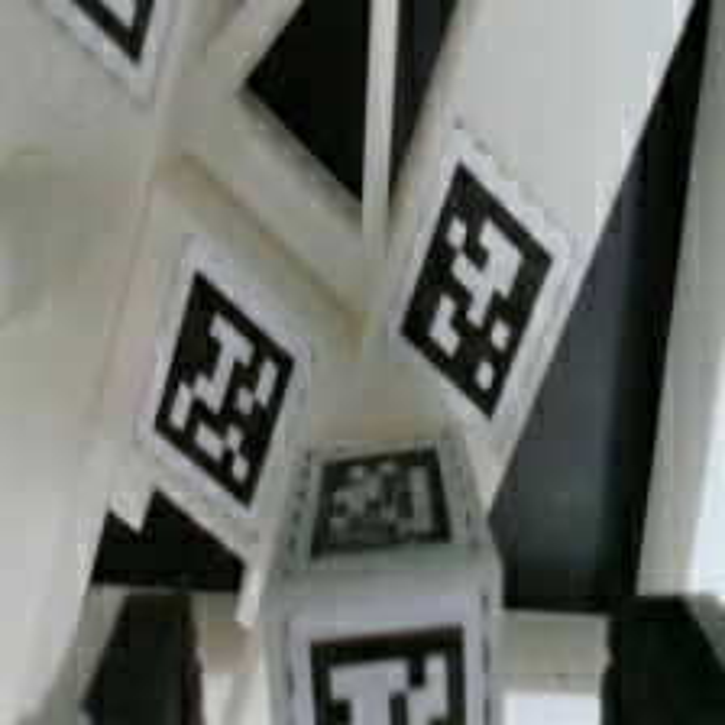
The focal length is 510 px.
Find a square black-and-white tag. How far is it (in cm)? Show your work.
Location: (483, 273)
Edges: (410, 259), (549, 314)
Apparent span = √((549 − 410)² + (314 − 259)²) = 149 px
Real span ≈ 2.5 cm
Distance = focal length × real span ÷ apparent span = 510 × 2.5 ÷ 149 = 8.6 cm
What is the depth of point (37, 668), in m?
0.107
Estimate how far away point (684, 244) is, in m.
0.186
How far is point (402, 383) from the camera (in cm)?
9.3
